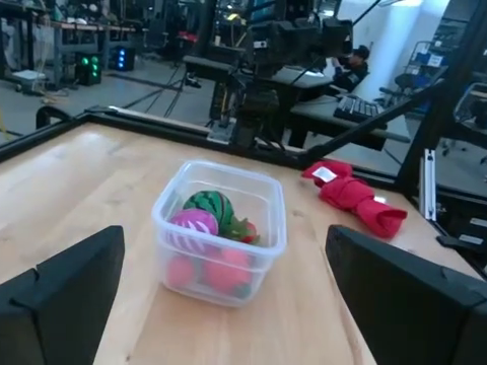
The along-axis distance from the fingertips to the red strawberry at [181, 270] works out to 16 cm.
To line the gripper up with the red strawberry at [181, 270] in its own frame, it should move 3 cm left and 12 cm down.
